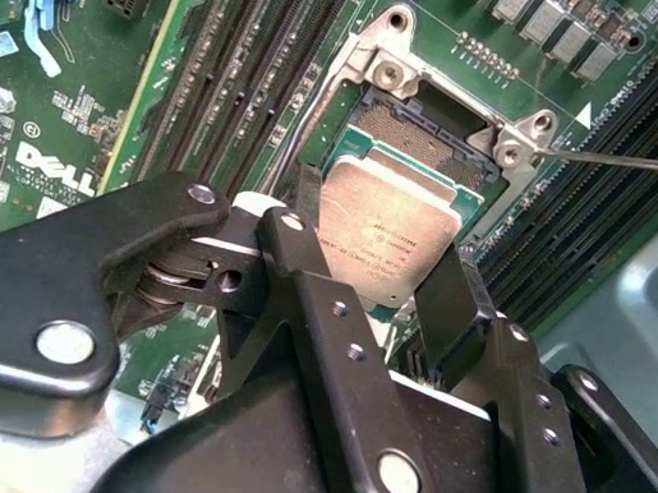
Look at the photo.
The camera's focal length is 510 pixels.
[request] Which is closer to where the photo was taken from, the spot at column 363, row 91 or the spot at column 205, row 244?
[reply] The spot at column 205, row 244
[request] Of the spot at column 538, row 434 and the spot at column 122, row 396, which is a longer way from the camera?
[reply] The spot at column 122, row 396
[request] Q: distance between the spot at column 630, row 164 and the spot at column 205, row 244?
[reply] 106mm
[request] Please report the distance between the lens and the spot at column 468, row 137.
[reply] 160mm
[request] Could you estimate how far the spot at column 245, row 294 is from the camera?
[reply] 108mm
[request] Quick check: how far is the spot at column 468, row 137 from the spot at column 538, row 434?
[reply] 102mm
